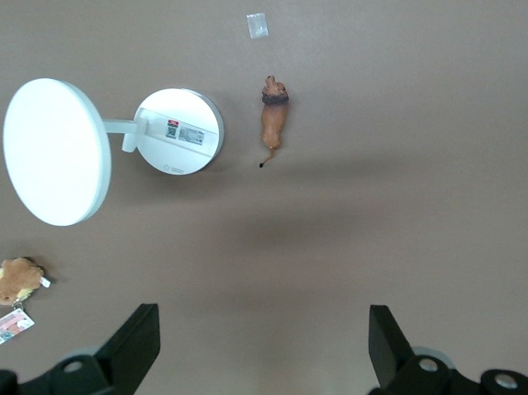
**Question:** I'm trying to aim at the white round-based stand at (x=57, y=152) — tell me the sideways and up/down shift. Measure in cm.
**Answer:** 17.0 cm to the left / 7.3 cm up.

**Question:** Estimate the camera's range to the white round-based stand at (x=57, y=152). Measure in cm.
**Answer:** 27.6 cm.

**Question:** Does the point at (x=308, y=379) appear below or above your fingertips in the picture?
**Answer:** Below.

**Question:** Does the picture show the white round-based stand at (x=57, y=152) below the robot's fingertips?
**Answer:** No.

